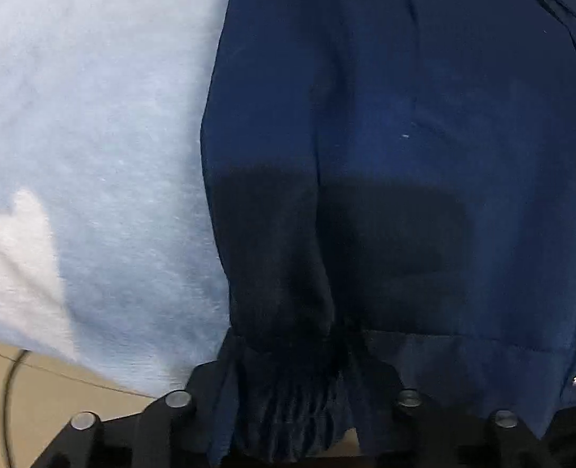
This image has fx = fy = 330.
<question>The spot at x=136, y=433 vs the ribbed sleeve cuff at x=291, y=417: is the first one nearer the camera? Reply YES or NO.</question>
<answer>YES</answer>
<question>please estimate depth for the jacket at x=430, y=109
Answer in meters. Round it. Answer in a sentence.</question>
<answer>Relative to the camera, the jacket at x=430, y=109 sits at a depth of 0.11 meters.</answer>
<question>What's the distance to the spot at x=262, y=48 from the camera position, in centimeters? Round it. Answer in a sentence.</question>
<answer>Relative to the camera, the spot at x=262, y=48 sits at a depth of 11 centimeters.</answer>
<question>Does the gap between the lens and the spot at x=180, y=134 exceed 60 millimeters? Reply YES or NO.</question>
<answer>YES</answer>
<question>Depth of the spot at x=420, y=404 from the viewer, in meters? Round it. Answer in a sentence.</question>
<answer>The depth of the spot at x=420, y=404 is 0.07 meters.</answer>
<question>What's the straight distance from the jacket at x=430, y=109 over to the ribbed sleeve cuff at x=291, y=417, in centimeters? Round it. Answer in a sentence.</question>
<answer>The estimated distance from the ribbed sleeve cuff at x=291, y=417 to the jacket at x=430, y=109 is 13 centimeters.</answer>
